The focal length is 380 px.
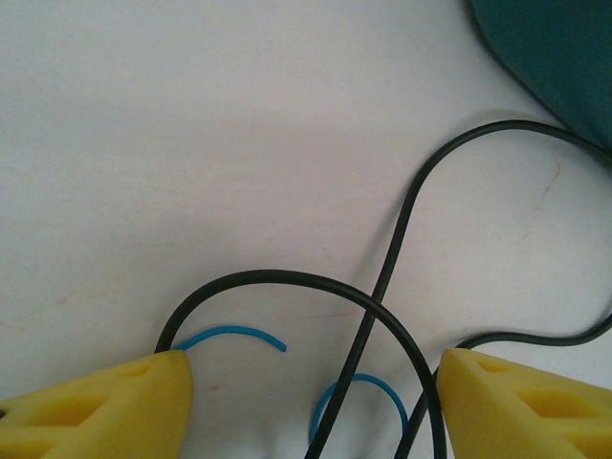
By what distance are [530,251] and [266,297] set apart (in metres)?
0.098

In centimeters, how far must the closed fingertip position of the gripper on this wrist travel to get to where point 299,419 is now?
2.2

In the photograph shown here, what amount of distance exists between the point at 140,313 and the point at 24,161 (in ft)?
0.147

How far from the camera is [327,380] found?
0.355 ft

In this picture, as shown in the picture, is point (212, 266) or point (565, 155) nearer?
point (212, 266)

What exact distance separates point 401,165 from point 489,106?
0.044 meters

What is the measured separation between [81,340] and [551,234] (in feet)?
0.510

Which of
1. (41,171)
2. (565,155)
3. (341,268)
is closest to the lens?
(41,171)

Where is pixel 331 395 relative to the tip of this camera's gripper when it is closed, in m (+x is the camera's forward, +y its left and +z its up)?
(0.014, -0.006, -0.013)

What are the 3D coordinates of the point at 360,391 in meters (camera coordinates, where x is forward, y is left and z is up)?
(0.111, -0.016, -0.048)

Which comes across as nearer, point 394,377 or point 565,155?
point 394,377

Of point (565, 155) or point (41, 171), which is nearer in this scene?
point (41, 171)

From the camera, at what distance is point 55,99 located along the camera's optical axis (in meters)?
0.090

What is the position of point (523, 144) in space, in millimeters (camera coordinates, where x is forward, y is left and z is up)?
(137, -80, 31)

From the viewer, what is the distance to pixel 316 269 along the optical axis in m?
0.109

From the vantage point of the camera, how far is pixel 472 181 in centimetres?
12.9

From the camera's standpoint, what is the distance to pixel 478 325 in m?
0.126

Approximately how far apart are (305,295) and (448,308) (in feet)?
0.163

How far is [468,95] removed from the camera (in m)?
0.130

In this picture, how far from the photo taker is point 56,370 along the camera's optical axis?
0.286 feet

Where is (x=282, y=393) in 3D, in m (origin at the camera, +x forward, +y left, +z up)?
(0.104, 0.007, -0.046)

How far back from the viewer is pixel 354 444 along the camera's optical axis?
11.0cm

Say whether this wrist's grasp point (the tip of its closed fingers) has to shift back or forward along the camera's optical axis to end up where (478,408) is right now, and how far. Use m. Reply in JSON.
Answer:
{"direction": "back", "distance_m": 0.022}

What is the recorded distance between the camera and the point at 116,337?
3.60 inches

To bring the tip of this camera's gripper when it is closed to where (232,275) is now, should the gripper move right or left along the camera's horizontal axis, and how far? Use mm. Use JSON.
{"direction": "left", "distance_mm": 21}

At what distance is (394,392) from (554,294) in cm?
7.4

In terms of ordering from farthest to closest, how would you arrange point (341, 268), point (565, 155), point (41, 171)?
point (565, 155) → point (341, 268) → point (41, 171)
